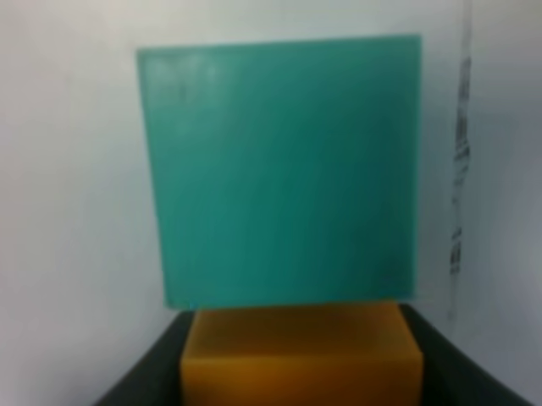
<question>how far away is pixel (x=19, y=183) from the camera in this shot
Measure in cm. Number only.</question>
<answer>12.2</answer>
<question>which of pixel (x=23, y=336) and pixel (x=291, y=392) does the camera see from farther away</question>
<answer>pixel (x=23, y=336)</answer>
<question>Taking depth into account, what's the distance between pixel (x=23, y=336) and pixel (x=168, y=14)? Measure in cm. Number only.</question>
<answer>8.7</answer>
<question>What distance separates pixel (x=422, y=108) from the camera? Measure in cm. Number only.</question>
<answer>12.2</answer>
<question>From this vantage point, how far off is pixel (x=168, y=14)? Measure in cm. Number only.</question>
<answer>11.6</answer>
<question>i need the depth for pixel (x=467, y=213)
Measure in cm. Number only.</question>
<answer>12.7</answer>
